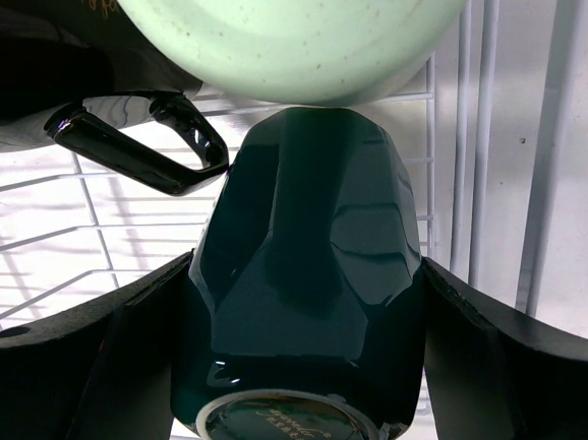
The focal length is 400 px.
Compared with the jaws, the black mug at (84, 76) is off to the left.
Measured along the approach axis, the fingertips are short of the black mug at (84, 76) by 0.6 in.
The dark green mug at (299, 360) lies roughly 2.5 in from the fingertips.
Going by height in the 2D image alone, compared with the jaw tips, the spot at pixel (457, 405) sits lower.
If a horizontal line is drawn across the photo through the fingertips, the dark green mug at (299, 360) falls below it.
